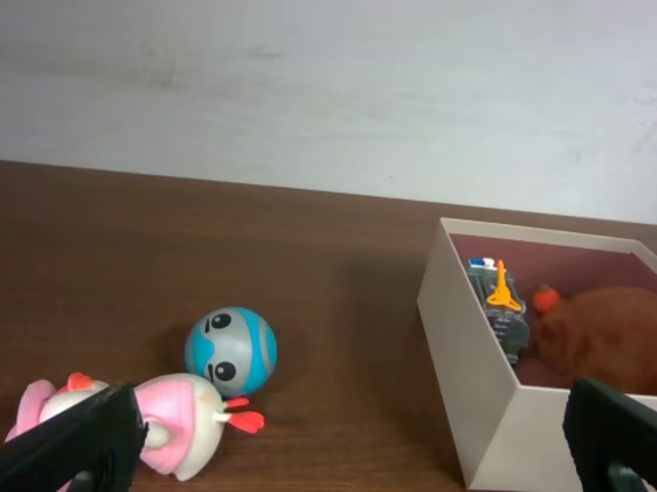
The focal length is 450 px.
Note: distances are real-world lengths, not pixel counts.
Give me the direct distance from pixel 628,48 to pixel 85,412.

70.4 centimeters

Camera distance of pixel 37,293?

37.8 centimeters

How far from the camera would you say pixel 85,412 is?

8.0 centimeters

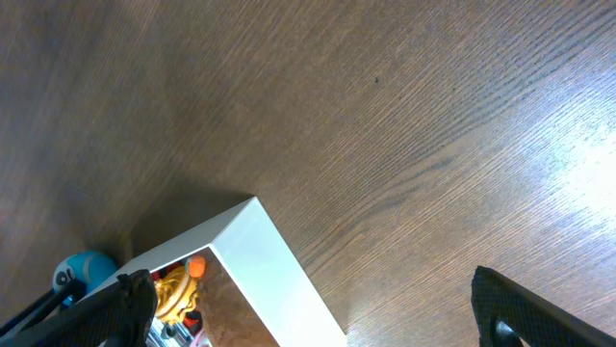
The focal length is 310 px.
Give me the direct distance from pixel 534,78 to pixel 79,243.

50.1 centimeters

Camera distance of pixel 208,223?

30.8 centimeters

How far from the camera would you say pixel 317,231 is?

30.8 centimeters

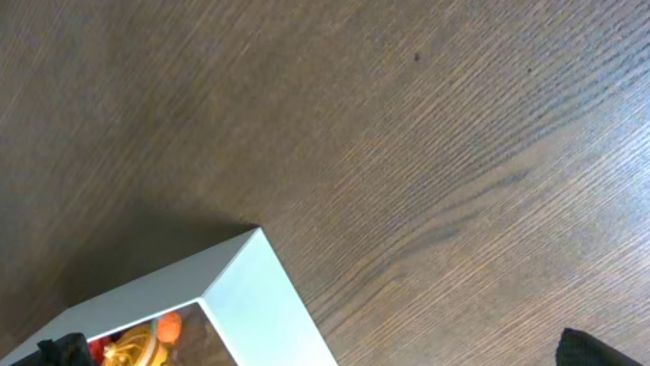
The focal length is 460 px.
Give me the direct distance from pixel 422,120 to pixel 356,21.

6.7 centimeters

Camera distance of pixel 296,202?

29.5 centimeters

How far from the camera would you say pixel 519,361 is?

29.9 centimeters

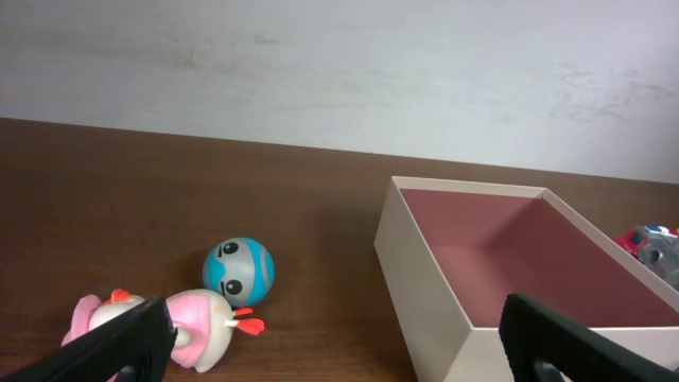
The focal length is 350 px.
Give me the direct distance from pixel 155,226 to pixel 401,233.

26.6 centimeters

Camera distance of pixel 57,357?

6.2 centimeters

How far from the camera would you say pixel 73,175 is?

43.6 centimeters

